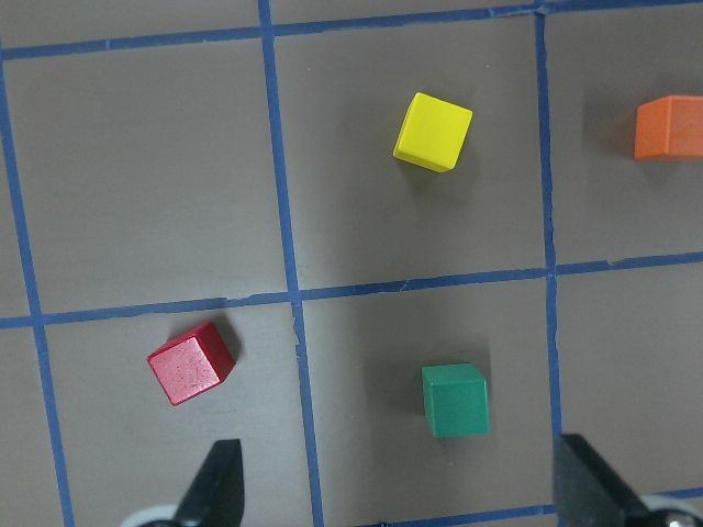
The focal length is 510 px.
- Which way should the gripper drift, left or right, to steer clear of the orange block at (670, 121)?
- left
- To tow the red block at (193, 362) closer to the centre of the photo, which side of it should the rope be tied to, right or left?
- right
- Suppose a bug flipped the camera feed horizontally. Would the orange block at (670, 121) then show up to the right or left of the yellow block at (435, 125)?
- left
- Taking horizontal pixel position as a number rising toward the right, does the red block at (193, 362) score lower than the yellow block at (435, 125)?
- yes
